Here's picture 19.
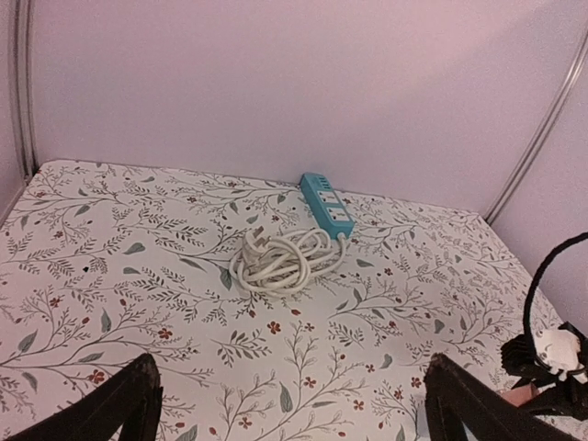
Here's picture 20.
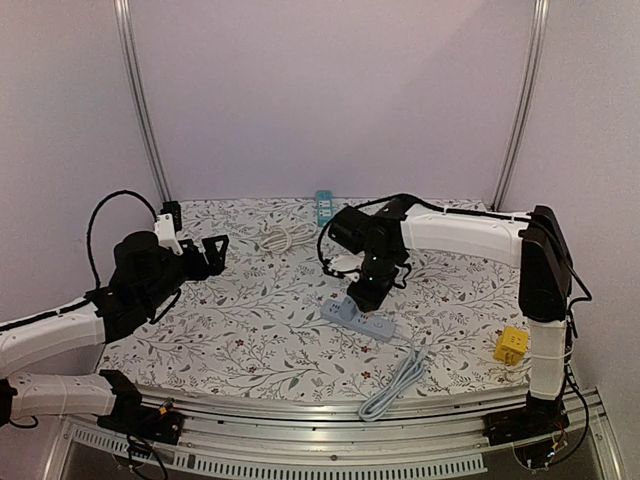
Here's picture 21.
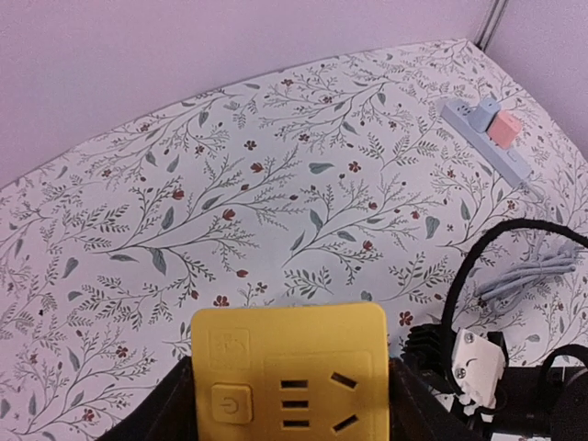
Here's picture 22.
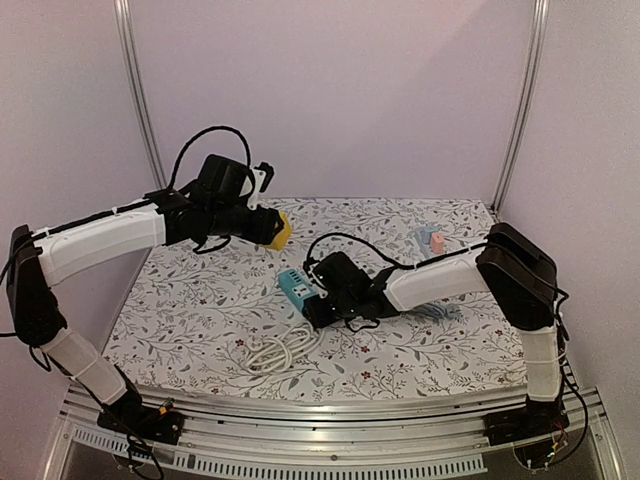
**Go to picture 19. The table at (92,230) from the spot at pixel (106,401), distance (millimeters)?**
396

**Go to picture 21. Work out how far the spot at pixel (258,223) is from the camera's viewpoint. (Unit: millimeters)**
361

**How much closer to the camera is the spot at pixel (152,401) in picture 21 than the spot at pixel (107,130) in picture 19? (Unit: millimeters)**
407

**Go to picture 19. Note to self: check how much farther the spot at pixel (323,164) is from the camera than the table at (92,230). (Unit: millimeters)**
242

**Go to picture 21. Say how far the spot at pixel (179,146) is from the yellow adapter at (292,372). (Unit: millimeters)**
396

